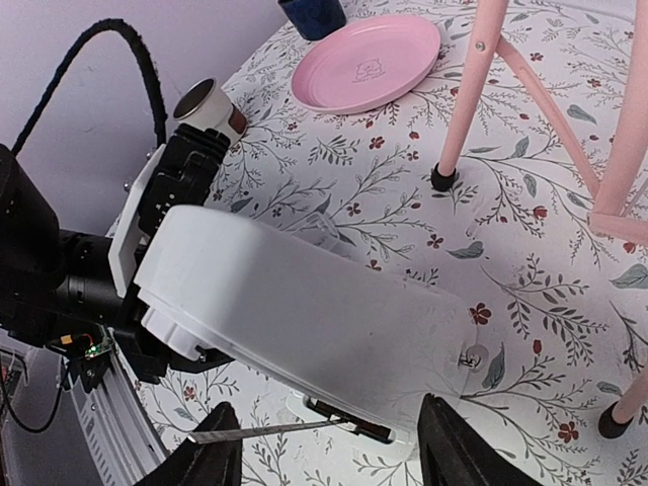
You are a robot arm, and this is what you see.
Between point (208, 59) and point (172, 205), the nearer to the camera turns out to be point (172, 205).
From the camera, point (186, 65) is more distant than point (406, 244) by 30.9 centimetres.
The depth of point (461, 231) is 25.5 centimetres.
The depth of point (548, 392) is 17.5 centimetres.
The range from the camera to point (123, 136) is 55.5 centimetres.
